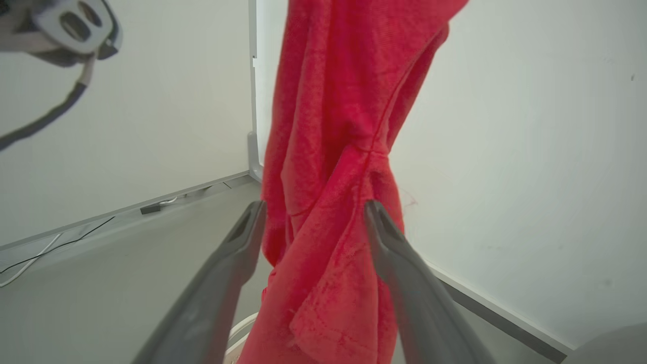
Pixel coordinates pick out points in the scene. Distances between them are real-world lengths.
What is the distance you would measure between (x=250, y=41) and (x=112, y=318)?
81.7cm

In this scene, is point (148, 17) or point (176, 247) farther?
point (176, 247)

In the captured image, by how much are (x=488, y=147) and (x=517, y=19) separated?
230 millimetres

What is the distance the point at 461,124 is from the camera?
1.743ft

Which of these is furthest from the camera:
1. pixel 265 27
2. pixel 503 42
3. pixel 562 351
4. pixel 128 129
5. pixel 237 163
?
pixel 237 163

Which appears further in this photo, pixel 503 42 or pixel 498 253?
pixel 498 253

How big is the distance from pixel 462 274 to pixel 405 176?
0.30m

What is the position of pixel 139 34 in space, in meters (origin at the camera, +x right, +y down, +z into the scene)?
(-0.429, -0.383, 0.543)

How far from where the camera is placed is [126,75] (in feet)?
1.84

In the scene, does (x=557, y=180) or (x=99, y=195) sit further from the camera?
(x=99, y=195)

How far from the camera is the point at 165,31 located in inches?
22.53

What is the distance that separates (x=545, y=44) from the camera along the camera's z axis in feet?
1.31

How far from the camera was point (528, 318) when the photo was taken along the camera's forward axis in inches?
21.64

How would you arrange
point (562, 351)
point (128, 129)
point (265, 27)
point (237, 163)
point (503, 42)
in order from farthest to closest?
point (237, 163)
point (265, 27)
point (128, 129)
point (562, 351)
point (503, 42)

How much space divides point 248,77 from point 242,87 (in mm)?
38

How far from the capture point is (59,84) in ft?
1.59

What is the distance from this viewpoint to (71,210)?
60.3 centimetres

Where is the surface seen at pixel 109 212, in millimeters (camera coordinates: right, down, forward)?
(-613, 35, 676)

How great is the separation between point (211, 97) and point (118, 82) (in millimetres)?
228

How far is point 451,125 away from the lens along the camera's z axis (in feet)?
1.79

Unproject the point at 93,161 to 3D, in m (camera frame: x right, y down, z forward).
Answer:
(-0.581, -0.098, 0.591)

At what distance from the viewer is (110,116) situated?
0.58 m

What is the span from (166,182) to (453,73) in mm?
822
